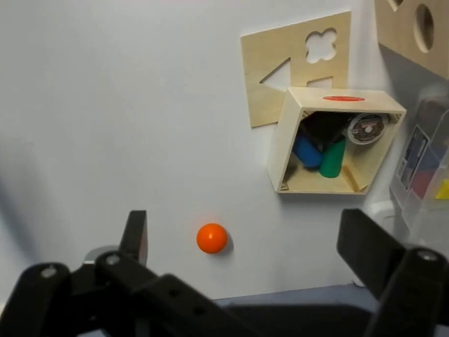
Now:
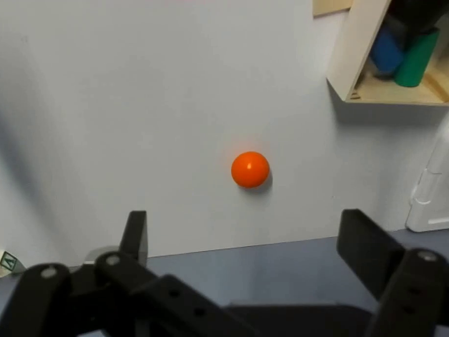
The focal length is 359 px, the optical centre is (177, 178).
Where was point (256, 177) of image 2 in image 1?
[216, 244]
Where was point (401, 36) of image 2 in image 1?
[318, 142]
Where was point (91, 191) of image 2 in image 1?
[82, 254]
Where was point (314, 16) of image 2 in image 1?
[252, 127]
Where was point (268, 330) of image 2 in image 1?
on the gripper
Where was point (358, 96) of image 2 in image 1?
[287, 188]
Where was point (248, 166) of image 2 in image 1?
[210, 236]
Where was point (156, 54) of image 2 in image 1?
[132, 153]
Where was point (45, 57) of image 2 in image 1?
[46, 156]
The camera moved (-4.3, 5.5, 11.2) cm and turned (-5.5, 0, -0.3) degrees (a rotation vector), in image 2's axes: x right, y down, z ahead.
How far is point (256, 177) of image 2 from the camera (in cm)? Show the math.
Same point in image 1: (216, 244)
Lens distortion: small
With the camera's turn undone = (216, 244) rotated by (5.5, 0, 0.3) degrees = (215, 209)
Shift in x = 215 - 256 = -41 px
Pixels from centre = 215 - 177 = 38 px
Depth = (focal length * move right - pixels from centre * move ahead) / shift = (359 * (-4.3) - 38 * 11.2) / (-41) = (-1543.7 - 425.6) / (-41) = -1969.3 / (-41) = 48.0 cm
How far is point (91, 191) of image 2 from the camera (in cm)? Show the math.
Same point in image 1: (82, 254)
Lens distortion: small
With the camera's turn undone = (82, 254) rotated by (5.5, 0, 0.3) degrees = (83, 218)
Shift in y = 218 - 191 = 27 px
Pixels from centre = 218 - 178 = 40 px
Depth = (focal length * move down - pixels from centre * move ahead) / shift = (359 * 5.5 - 40 * 11.2) / 27 = (1974.5 - 448) / 27 = 1526.5 / 27 = 56.5 cm
